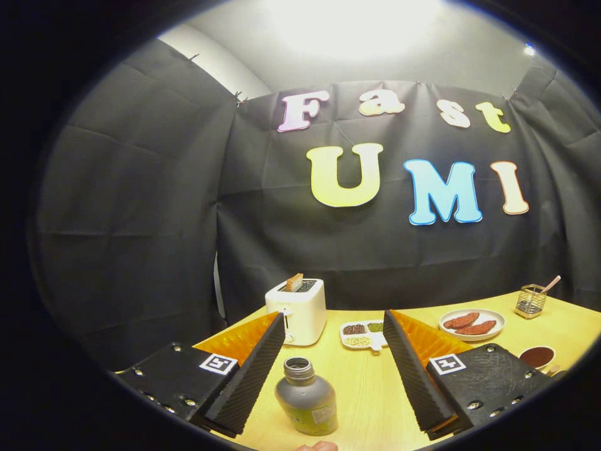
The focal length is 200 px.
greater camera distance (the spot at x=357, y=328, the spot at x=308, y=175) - the spot at x=308, y=175
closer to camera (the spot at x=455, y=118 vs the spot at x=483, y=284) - the spot at x=483, y=284
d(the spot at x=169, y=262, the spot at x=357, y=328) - 71.3 cm
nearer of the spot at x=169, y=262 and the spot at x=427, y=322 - the spot at x=427, y=322
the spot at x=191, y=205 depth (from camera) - 78.5 cm
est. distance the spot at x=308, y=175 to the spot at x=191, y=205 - 51.5 cm
